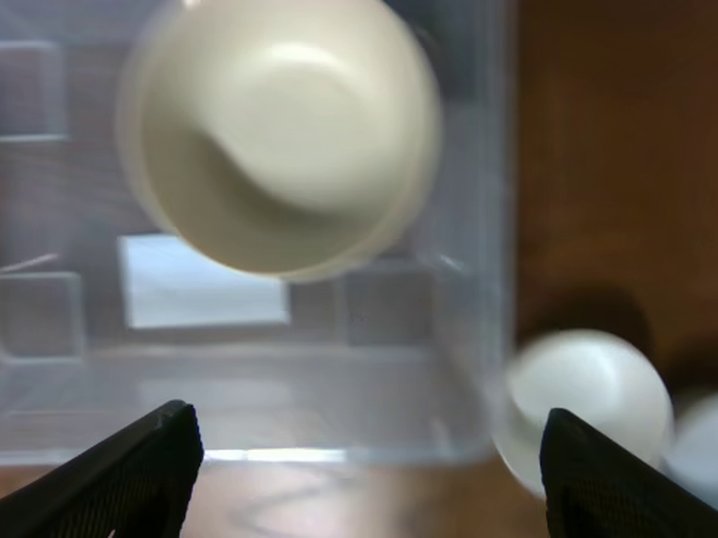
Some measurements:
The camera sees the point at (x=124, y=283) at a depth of 37.5 cm.
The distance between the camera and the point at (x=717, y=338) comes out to 36.5 cm.
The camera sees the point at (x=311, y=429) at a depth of 38.6 cm.
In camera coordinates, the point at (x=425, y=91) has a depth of 25.2 cm.
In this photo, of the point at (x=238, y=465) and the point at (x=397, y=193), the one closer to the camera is the point at (x=397, y=193).
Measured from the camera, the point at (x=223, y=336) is 37.8 cm away.
